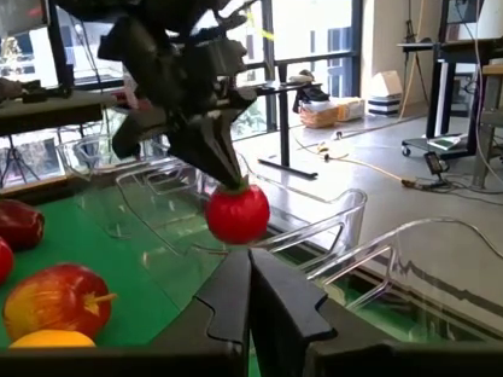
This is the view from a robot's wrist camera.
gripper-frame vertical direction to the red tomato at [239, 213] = down
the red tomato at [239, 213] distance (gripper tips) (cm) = 29.3
